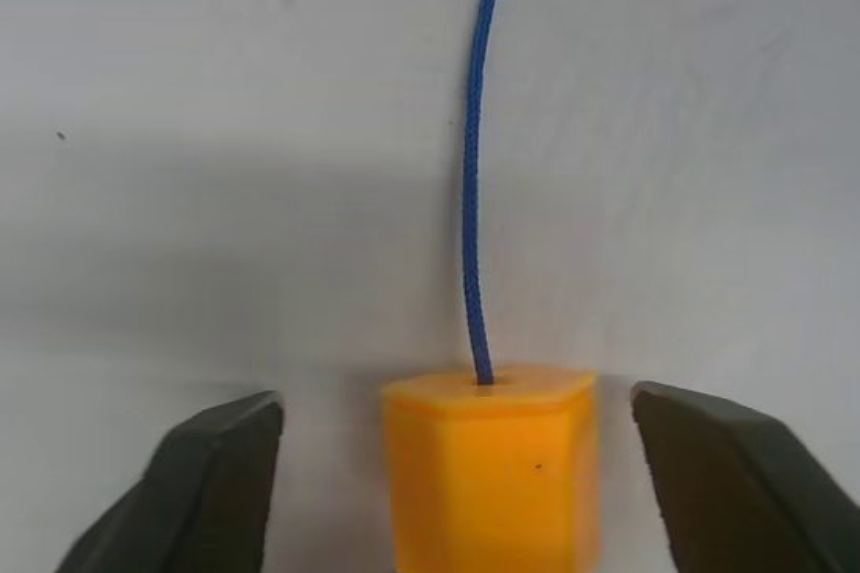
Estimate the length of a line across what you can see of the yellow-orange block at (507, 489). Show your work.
Physical span ≈ 3.2 cm
Edges: (393, 493), (598, 487)
Apparent span = √((598 − 393)² + (493 − 487)²) = 205 px
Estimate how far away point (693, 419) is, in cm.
8.4
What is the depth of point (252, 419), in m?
0.089
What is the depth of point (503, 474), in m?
0.082
